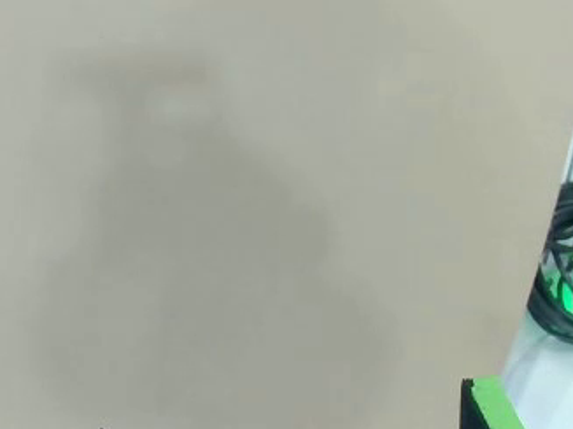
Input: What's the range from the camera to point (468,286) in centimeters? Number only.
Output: 40.3
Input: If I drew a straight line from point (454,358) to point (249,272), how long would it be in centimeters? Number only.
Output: 15.5
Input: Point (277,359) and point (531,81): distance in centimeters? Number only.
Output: 23.9
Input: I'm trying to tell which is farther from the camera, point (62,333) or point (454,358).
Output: point (454,358)
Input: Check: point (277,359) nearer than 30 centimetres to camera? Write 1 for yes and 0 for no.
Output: 0
